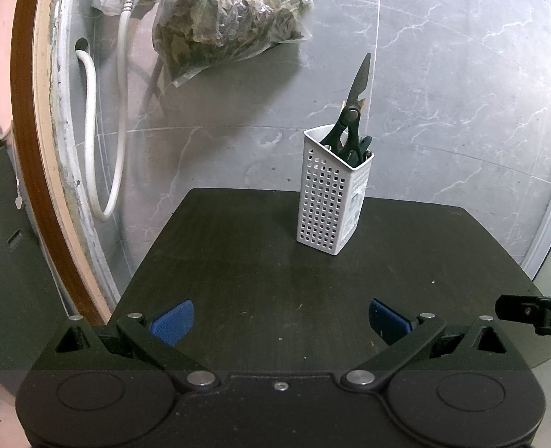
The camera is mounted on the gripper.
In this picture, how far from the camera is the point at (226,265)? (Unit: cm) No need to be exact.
I'd estimate 37 cm.

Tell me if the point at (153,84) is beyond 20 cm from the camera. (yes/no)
yes

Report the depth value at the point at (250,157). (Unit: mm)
The depth is 570 mm.

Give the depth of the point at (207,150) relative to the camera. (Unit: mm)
563 mm, roughly.

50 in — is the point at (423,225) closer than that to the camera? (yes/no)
yes

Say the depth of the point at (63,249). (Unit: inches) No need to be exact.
Estimated at 21 in.

